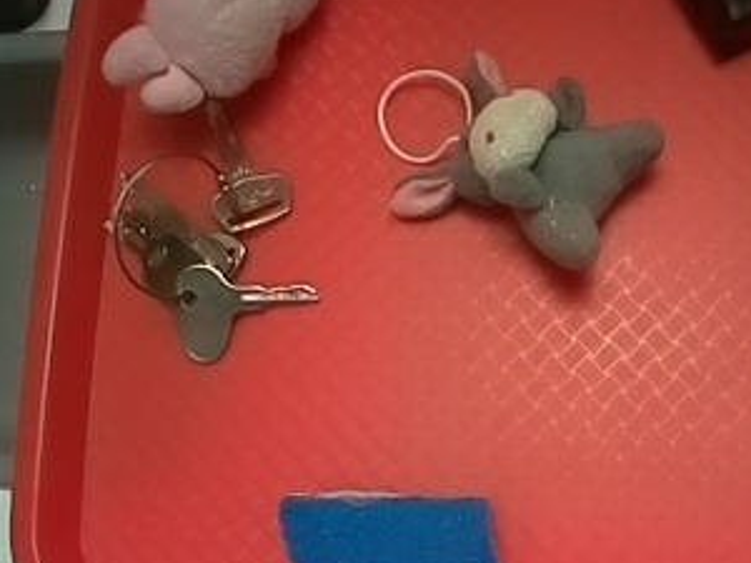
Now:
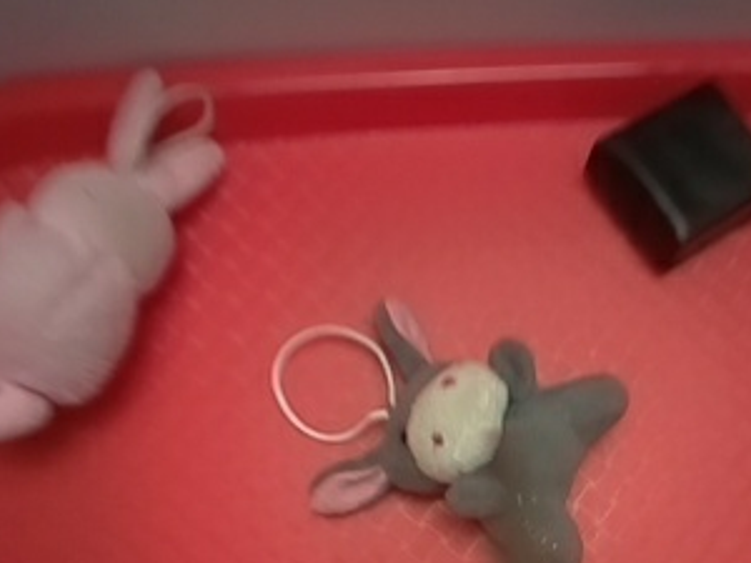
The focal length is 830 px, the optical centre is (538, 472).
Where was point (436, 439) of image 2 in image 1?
[489, 137]
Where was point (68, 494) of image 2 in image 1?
[209, 180]
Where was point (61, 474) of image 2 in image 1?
[207, 164]
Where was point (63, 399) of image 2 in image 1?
[215, 89]
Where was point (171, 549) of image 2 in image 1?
[278, 231]
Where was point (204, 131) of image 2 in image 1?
out of view
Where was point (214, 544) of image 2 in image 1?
[311, 231]
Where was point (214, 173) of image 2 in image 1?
out of view
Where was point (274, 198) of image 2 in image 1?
out of view
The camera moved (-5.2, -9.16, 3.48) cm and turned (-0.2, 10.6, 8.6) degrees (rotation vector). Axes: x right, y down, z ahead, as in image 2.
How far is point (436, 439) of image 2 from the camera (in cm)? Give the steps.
Same point in image 1: (489, 137)
Lens distortion: small
Without the rotation = (489, 137) rotated by (0.2, -10.6, -8.6) degrees = (279, 145)
Shift in y = 145 − 439 = -294 px
Pixels from centre = 145 − 472 = -327 px
Depth = (focal length × move down − pixels from centre × move ahead) / shift = (830 × (-9.16) − (-327) × 3.48) / (-294) = (-7602.8 − (-1137.96)) / (-294) = -6464.84 / (-294) = 22.0 cm
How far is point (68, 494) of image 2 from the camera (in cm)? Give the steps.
Same point in image 1: (209, 180)
Lens distortion: too large to triangulate
Depth ≈ 23.4 cm
